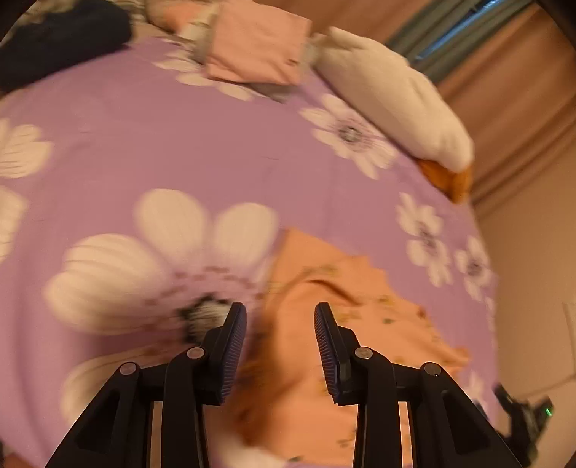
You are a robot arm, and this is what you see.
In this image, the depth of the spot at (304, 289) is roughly 0.19 m.
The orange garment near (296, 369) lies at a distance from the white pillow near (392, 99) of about 0.55 m.
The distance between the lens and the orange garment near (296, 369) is 0.15 m.
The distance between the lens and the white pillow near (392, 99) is 0.44 m.
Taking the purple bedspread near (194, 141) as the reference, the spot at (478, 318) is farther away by 0.23 m.
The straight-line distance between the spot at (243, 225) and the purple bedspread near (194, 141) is 0.12 m.
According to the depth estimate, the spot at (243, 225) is 0.21 m from the camera.
